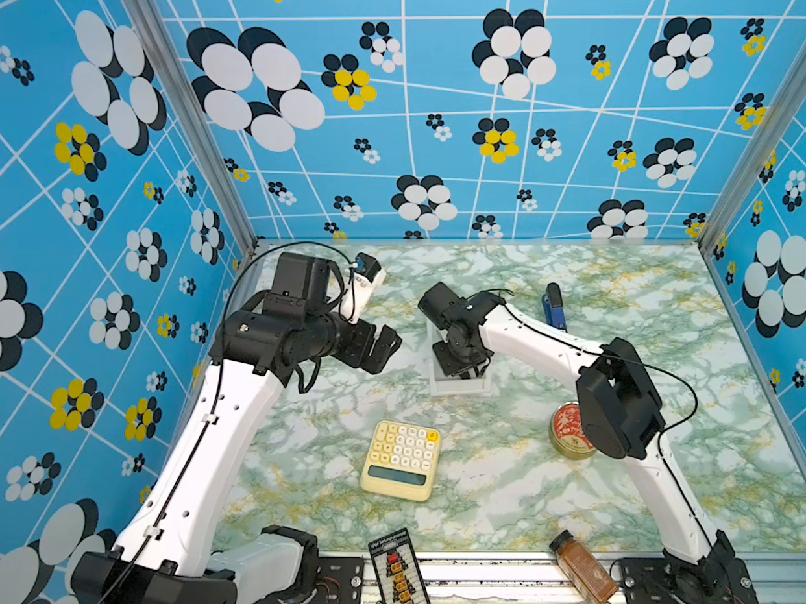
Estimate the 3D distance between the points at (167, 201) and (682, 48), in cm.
101.7
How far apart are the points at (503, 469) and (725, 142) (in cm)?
83.3
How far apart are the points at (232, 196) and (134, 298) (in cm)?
38.7
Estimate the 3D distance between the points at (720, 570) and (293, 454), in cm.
70.3
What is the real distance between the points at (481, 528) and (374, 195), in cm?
76.1
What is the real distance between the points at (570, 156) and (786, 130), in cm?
42.5
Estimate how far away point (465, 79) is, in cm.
94.5
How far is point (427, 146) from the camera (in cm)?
105.7
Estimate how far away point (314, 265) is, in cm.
55.9
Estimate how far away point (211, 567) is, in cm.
48.1
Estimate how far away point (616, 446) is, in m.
0.586
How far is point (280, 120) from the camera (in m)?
1.006
